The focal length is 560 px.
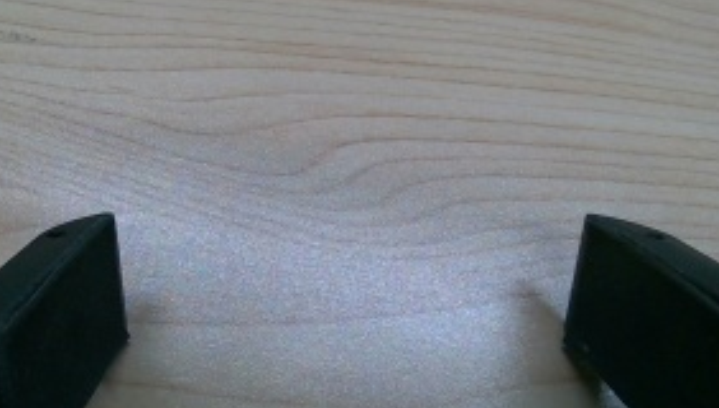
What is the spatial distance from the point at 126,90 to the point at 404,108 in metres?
0.065

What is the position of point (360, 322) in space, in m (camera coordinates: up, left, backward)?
(-0.022, 0.000, -0.105)

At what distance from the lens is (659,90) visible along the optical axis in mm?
141

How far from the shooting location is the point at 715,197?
0.420ft

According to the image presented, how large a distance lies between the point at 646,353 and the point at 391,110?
0.241 ft

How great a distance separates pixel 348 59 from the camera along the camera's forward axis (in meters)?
0.136

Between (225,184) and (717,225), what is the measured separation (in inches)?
4.08

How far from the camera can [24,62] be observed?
126 millimetres

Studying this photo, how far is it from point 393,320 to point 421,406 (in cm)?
1.6

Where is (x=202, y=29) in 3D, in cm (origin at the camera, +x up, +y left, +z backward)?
(4.4, 4.0, -13.6)

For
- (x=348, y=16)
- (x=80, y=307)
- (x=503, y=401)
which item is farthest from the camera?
(x=348, y=16)

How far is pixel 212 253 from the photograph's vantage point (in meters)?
0.109

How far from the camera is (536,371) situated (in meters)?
0.105

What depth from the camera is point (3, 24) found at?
0.131m

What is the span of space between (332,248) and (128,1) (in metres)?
0.086

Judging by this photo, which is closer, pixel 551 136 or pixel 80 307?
pixel 80 307

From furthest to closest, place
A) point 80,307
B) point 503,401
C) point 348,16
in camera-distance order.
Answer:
point 348,16 → point 503,401 → point 80,307

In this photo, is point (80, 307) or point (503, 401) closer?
point (80, 307)

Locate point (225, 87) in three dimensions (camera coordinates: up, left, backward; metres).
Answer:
(0.027, 0.032, -0.128)

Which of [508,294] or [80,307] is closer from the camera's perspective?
[80,307]

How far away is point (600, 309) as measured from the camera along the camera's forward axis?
3.36 inches

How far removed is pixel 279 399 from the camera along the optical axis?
0.097m

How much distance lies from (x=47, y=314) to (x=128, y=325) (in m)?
0.038
